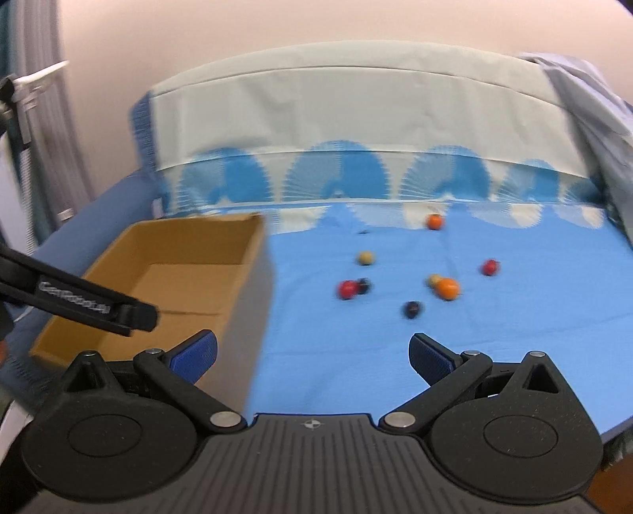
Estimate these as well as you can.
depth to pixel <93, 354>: 77 mm
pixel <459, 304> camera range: 441 mm
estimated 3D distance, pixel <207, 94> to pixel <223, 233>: 414 mm
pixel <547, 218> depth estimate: 611 mm
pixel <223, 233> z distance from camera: 508 mm
